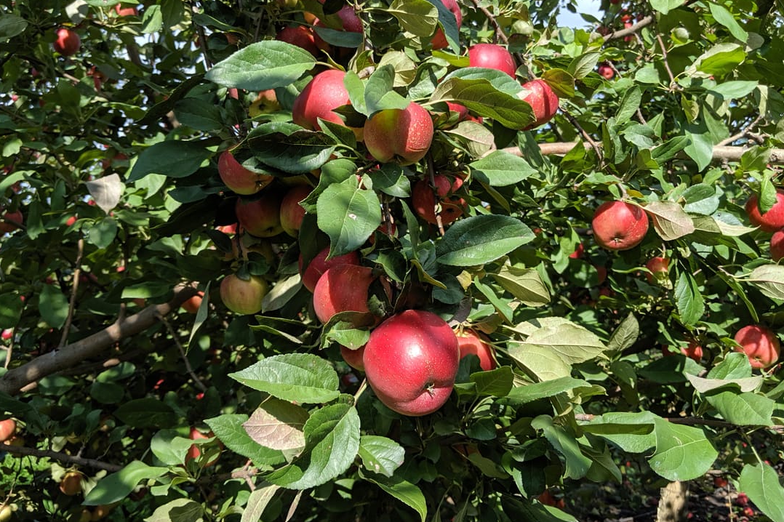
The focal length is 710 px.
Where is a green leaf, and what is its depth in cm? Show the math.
Position in the image: (293, 378)
Opposite edges: (230, 374), (338, 382)
Apparent size = √((338 - 230)² + (382 - 374)²) = 108 px
True size ≈ 7.8 cm
Distance = focal length · true size / apparent size = 710 · 7.8 / 108 = 51.3 cm
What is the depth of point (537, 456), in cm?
62.7
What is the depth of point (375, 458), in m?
0.514
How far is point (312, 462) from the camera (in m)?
0.476
